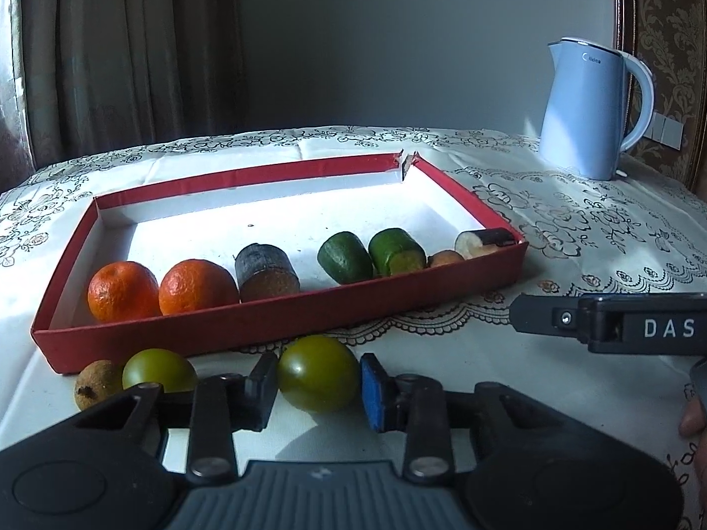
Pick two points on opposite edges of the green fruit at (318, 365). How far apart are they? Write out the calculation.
True size ≈ 3.4 cm
Edge pixels: (318, 335), (318, 412)
Apparent size = 412 - 335 = 77 px
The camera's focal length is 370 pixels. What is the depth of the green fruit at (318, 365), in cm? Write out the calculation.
Depth = focal length · true size / apparent size = 370 · 3.4 / 77 = 16.3 cm
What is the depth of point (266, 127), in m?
1.270
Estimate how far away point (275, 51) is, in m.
1.118
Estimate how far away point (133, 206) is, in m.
0.308
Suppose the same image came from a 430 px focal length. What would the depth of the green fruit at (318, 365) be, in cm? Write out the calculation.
Depth = focal length · true size / apparent size = 430 · 3.4 / 77 = 19.0 cm
